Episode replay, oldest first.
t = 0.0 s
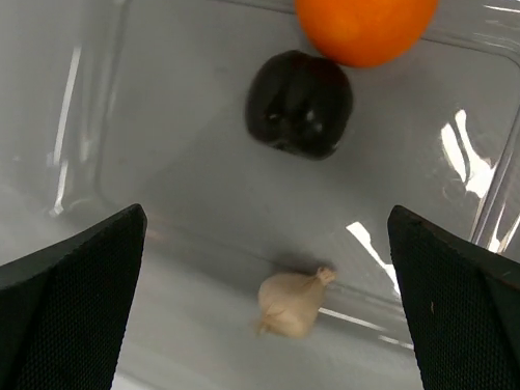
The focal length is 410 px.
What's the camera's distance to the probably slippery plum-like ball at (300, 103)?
around 22.5 centimetres
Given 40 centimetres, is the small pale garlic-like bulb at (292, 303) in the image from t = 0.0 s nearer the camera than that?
yes
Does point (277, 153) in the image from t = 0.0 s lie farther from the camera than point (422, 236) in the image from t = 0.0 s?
yes
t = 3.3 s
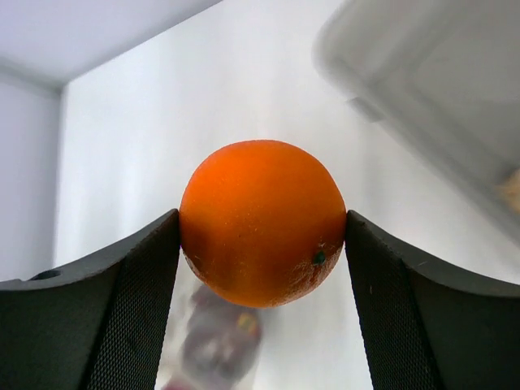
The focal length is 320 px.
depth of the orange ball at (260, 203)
around 12.8 centimetres
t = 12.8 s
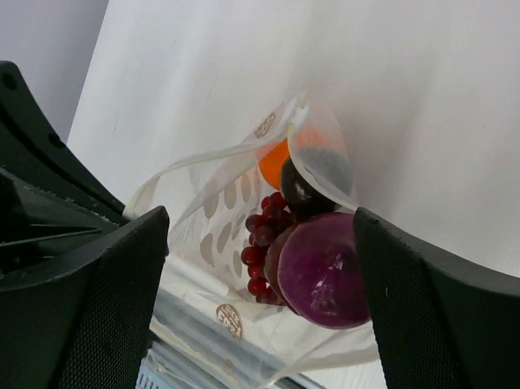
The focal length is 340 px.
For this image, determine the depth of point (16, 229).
around 18.0 centimetres
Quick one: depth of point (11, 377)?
around 6.2 centimetres
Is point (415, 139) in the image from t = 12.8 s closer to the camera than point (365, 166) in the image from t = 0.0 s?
no
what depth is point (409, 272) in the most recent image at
around 9.5 centimetres
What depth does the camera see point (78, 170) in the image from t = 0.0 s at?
around 34.7 centimetres
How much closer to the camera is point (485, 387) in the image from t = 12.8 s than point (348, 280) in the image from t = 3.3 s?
32.4 centimetres
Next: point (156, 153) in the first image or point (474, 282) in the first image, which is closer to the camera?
point (474, 282) in the first image
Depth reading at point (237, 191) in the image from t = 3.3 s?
around 13.0 centimetres
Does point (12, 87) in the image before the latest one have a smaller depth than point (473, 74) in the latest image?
no
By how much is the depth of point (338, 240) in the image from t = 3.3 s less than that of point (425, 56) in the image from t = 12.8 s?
23.0 centimetres
